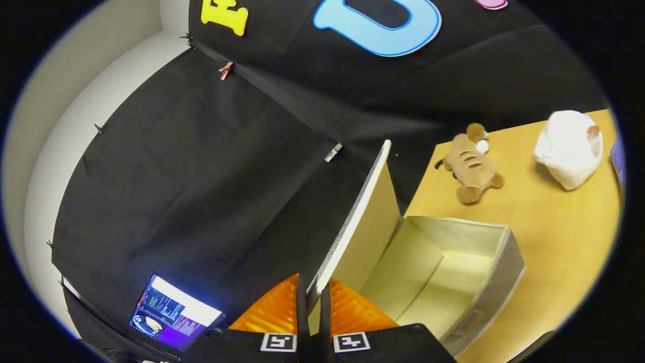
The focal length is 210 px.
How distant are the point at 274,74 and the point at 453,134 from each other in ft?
2.601

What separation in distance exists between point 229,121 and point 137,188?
21.93 inches

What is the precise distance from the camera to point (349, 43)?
51.9 centimetres

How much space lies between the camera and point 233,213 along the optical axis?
31.32 inches

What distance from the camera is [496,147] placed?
430 mm

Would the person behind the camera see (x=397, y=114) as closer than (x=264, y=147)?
Yes

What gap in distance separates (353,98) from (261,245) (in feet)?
2.470

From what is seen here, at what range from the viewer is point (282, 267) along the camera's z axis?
2.639 feet

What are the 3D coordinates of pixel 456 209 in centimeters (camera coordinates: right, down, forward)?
(32.3, 7.5, 44.1)

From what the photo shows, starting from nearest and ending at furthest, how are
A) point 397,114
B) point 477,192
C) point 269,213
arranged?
point 477,192 → point 397,114 → point 269,213

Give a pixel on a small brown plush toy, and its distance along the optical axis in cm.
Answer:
(471, 166), 40.5 cm

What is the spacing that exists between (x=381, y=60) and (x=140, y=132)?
107.6 centimetres

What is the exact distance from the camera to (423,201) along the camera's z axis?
0.584 m

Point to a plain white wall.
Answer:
(55, 121)

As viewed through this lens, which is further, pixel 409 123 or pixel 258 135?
pixel 258 135

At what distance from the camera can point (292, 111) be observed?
3.045 ft

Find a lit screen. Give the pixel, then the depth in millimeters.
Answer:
(176, 314), 553 millimeters

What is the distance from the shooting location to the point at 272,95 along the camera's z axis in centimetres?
90.4

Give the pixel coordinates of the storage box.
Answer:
[466, 278]

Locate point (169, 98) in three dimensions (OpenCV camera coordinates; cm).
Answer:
(-75.4, -48.4, 79.1)

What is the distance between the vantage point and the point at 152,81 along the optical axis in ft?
2.529
